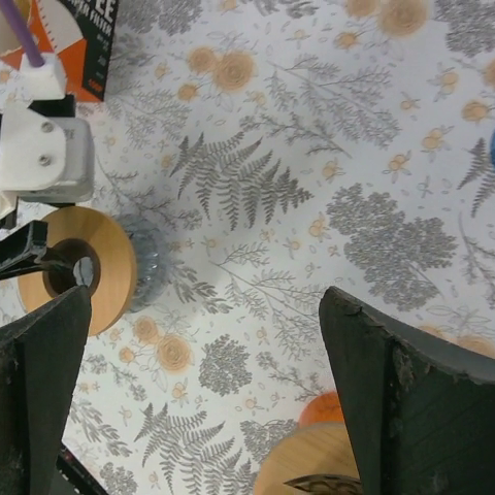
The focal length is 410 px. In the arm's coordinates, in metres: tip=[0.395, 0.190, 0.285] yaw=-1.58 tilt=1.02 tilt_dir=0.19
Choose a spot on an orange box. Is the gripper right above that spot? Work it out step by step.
Orange box: pixel (70, 28)
Going straight down, the gripper lands at: (287, 291)
Error right in the picture ≈ -0.208 m
Error up in the picture ≈ 0.278 m
Picture right, in the arm's axes = (cos(yaw), sin(yaw)) = (cos(-1.58), sin(-1.58)) = (-0.009, -1.000)
Picture up, in the arm's axes = (-sin(yaw), cos(yaw)) = (1.000, -0.009)
Move = error right * picture right + error up * picture up = -0.208 * (-0.009, -1.000) + 0.278 * (1.000, -0.009) = (0.280, 0.205) m
Goal = tip + move = (0.395, 0.190) + (0.280, 0.205) = (0.675, 0.395) m
Distance to move = sqrt(0.280^2 + 0.205^2) = 0.347 m
Lined up (within 0.02 m)? 0.347 >= 0.02, so no
